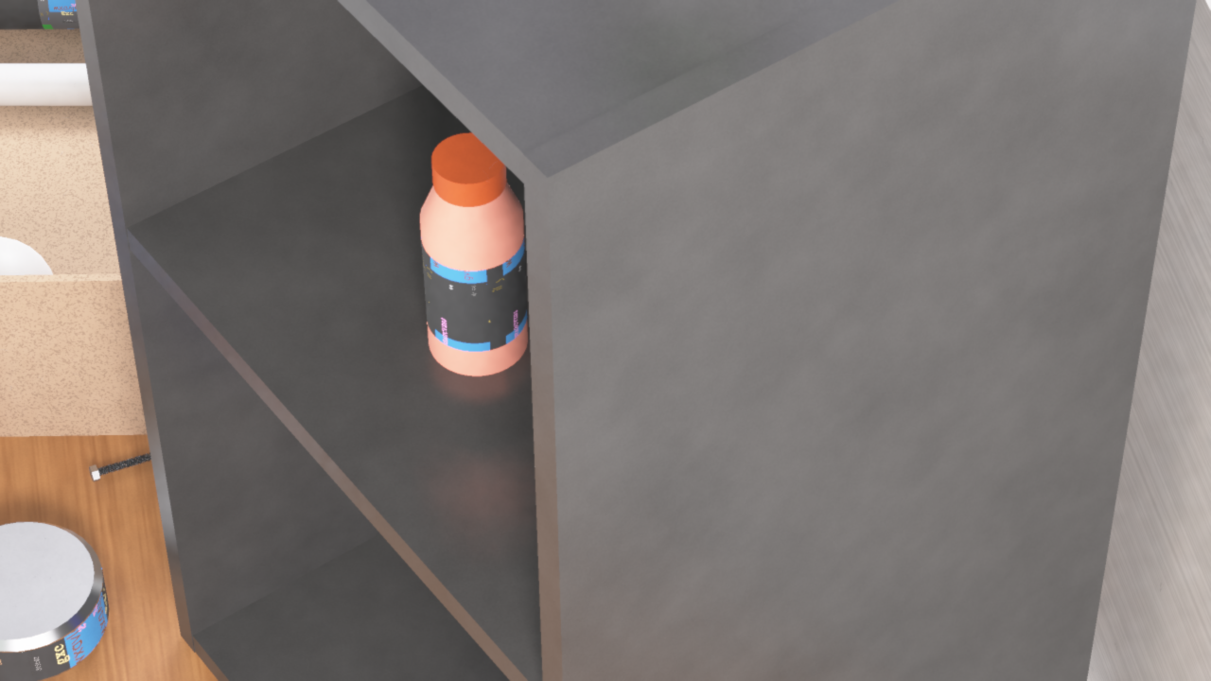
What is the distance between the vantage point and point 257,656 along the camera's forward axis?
1669mm

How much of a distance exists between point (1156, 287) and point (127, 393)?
1.891ft

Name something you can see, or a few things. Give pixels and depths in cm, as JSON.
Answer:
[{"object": "bolt", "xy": [117, 466], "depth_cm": 176.8}]

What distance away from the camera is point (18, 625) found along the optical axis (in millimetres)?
1657

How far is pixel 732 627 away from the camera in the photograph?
131.1 cm

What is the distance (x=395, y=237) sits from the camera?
1.46m

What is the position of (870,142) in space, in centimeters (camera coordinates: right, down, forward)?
(9.3, -7.0, 116.2)

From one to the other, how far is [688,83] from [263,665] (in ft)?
2.15

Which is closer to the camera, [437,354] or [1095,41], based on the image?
[1095,41]

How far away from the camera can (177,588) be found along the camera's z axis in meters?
1.66

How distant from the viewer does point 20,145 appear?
194.3 cm

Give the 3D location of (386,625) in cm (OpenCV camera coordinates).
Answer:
(-11.2, 14.5, 168.2)

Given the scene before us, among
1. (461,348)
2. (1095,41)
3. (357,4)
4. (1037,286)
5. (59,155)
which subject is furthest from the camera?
(59,155)

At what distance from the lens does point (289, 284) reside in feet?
4.72

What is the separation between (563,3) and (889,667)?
41.0cm

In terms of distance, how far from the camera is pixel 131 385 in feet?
5.78

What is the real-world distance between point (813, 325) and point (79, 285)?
603 millimetres

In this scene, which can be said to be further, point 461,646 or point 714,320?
point 461,646
